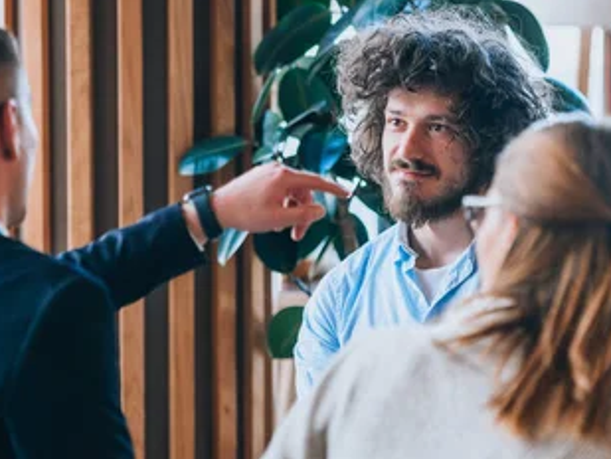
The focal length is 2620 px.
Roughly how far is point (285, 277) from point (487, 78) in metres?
2.10

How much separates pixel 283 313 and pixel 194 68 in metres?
0.62

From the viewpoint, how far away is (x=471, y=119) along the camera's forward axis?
4.62 metres

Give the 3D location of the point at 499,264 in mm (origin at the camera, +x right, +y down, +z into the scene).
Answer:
(194, 35, 2624)

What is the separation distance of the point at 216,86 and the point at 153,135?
214mm

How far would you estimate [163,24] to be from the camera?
5899 millimetres

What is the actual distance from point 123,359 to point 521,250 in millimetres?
3421

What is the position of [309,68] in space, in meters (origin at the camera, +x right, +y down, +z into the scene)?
(0.01, -0.37, 6.05)

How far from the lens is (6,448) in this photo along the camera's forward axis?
2721 millimetres

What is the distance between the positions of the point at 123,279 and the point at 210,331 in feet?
9.93

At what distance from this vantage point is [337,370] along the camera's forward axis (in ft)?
8.71

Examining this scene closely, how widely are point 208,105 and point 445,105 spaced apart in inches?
60.9

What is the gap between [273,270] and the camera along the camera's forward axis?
612 cm

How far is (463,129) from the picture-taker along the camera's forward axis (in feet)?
15.1

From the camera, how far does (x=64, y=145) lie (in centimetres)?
589

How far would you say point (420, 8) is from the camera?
220 inches

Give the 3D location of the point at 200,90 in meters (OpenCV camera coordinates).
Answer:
(-0.24, -0.32, 6.06)

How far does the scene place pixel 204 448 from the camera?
20.6 feet

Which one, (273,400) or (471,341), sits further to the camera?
(273,400)

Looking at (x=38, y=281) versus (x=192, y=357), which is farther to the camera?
(x=192, y=357)

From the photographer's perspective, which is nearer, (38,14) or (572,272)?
(572,272)
